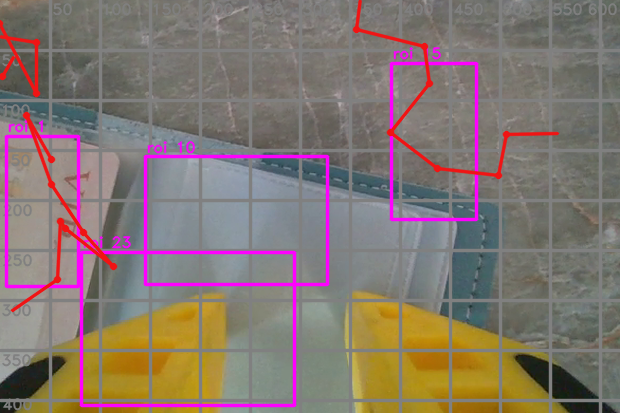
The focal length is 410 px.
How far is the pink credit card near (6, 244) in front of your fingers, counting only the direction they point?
10 millimeters.
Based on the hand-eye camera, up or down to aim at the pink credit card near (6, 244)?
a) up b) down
a
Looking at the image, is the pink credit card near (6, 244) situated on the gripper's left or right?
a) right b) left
b
